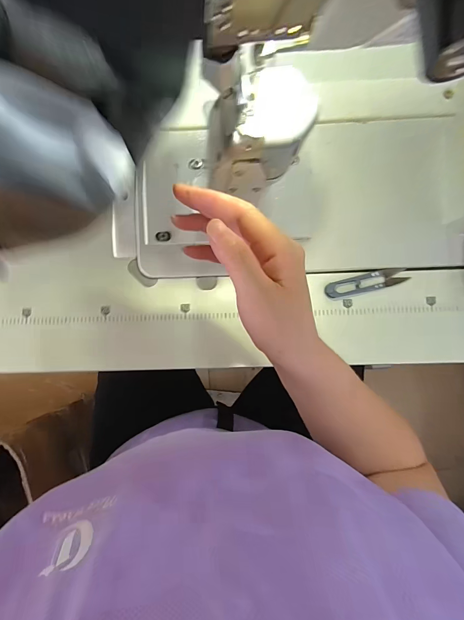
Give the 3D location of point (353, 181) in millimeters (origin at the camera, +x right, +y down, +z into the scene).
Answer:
(139, -151, 418)

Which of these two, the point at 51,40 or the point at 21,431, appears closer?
the point at 51,40

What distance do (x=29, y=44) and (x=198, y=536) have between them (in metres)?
0.36

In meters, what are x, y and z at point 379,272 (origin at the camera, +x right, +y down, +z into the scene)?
(0.173, -0.042, 0.419)

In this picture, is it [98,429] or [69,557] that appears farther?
[98,429]

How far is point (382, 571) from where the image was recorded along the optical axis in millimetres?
190

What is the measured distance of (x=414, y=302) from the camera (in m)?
0.42

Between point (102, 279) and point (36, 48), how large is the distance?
8.65 inches

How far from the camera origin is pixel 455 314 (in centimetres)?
42.1

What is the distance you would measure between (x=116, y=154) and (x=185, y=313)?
217mm

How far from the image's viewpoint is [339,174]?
0.41 metres

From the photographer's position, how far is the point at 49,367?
36.4 cm

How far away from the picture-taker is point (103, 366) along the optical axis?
39.9 cm

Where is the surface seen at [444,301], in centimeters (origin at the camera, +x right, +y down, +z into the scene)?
(24.8, -0.7, 42.1)

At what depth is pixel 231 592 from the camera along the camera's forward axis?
0.17m

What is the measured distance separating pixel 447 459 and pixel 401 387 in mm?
321

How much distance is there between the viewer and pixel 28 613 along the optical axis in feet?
0.46

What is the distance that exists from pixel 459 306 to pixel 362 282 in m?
0.12

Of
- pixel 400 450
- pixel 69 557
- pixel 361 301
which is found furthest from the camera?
pixel 361 301

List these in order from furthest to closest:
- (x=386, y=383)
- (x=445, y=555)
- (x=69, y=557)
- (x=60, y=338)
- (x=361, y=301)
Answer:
(x=386, y=383)
(x=361, y=301)
(x=60, y=338)
(x=445, y=555)
(x=69, y=557)

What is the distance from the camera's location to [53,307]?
37.4cm

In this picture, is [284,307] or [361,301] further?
[361,301]

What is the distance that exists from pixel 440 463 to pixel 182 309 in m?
1.23
